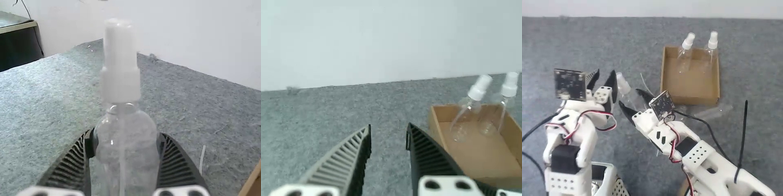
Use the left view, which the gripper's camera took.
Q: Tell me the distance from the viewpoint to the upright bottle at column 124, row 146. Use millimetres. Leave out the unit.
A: 112
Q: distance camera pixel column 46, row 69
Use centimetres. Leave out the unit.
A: 54
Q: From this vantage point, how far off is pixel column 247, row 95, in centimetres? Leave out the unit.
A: 39
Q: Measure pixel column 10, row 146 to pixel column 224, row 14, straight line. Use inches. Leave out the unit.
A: 19
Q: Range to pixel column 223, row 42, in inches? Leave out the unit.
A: 16
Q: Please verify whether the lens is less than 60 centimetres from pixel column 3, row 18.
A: No.
